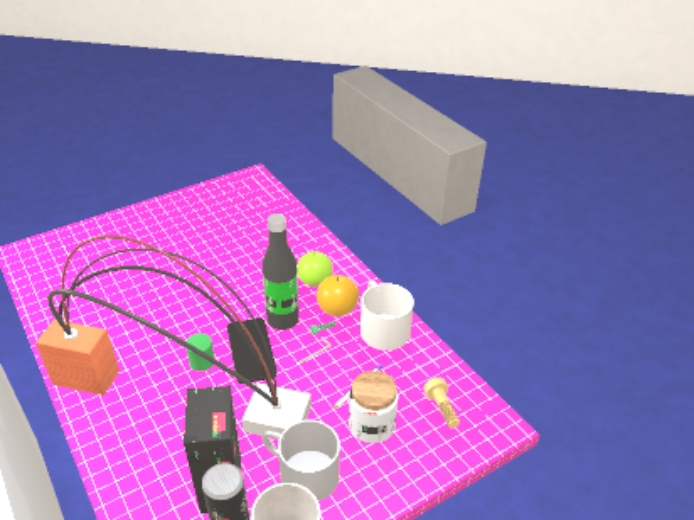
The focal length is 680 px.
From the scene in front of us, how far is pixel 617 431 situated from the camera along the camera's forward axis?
73.08 inches

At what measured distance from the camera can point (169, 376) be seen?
115.2 centimetres

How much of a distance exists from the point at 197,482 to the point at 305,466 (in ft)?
0.58

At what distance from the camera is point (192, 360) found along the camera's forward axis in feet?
3.76

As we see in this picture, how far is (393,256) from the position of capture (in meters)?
2.42

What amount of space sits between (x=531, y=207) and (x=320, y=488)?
1.93m

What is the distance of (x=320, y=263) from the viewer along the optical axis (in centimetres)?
129.7

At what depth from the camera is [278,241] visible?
3.704 feet

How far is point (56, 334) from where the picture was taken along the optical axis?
1.08m

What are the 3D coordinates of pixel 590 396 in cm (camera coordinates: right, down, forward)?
(68.5, 38.8, 194.8)

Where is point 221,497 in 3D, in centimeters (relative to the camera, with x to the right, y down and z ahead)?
(-15.7, 29.6, 83.3)

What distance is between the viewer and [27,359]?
6.595 feet

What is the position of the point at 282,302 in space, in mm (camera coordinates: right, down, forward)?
(-117, 76, 1197)

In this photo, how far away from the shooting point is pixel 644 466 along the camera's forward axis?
69.80 inches

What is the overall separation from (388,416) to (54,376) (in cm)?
55.9
